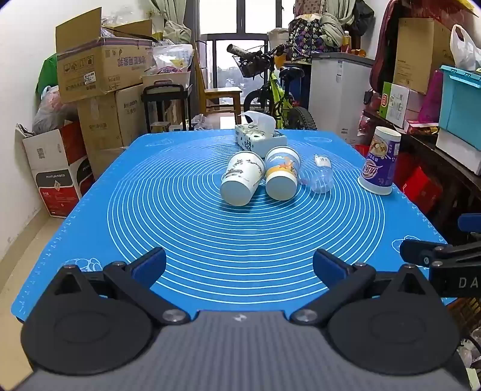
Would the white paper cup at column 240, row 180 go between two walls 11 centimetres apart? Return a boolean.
True

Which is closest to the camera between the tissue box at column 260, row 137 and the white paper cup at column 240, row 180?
The white paper cup, I think.

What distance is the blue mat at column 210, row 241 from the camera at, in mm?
Depth: 297 millimetres.

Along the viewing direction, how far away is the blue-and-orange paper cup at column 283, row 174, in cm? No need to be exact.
The depth is 35 centimetres.

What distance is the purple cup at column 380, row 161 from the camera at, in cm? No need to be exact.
Estimated at 37 centimetres.

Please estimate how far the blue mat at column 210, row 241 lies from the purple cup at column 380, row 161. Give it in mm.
I get 341 millimetres.

